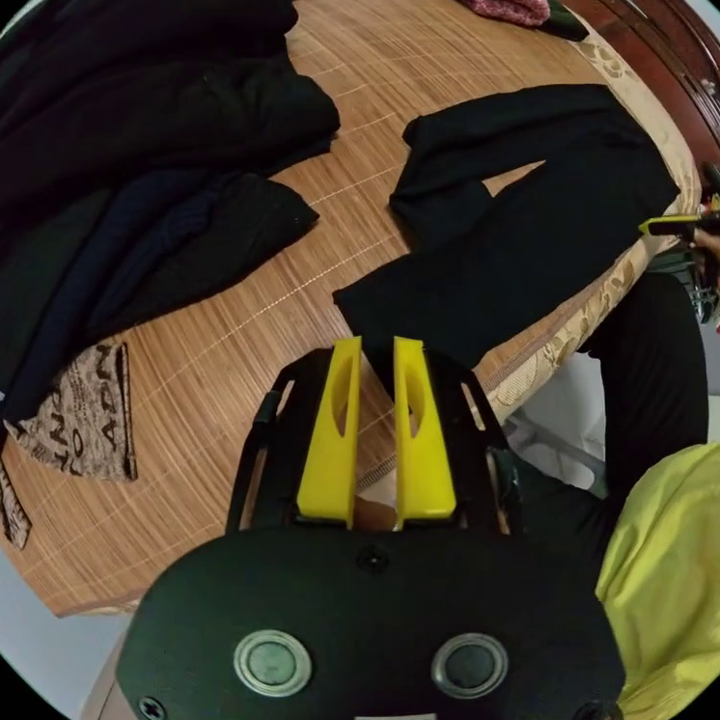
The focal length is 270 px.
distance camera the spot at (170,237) 176 millimeters
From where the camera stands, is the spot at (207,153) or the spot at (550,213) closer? the spot at (207,153)
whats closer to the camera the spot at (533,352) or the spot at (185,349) the spot at (185,349)
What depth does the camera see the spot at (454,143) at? 219 millimeters
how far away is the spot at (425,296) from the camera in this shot 237 millimeters
